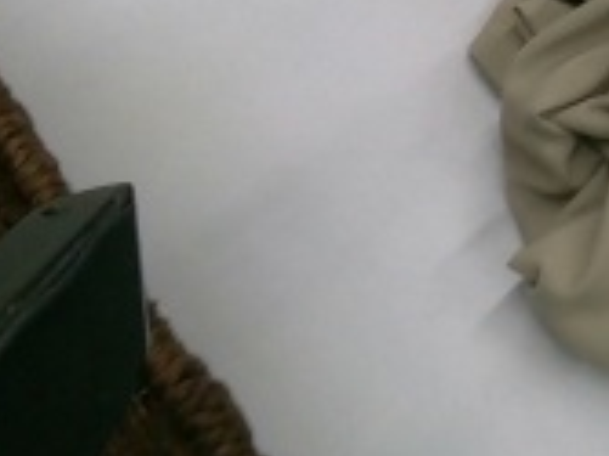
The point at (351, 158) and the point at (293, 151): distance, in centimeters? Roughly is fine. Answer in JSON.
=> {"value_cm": 2}
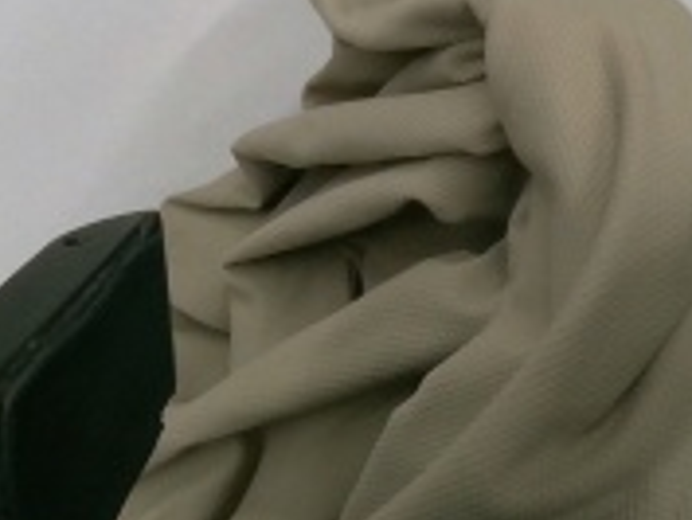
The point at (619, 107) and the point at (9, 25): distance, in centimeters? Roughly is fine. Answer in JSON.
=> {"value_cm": 23}
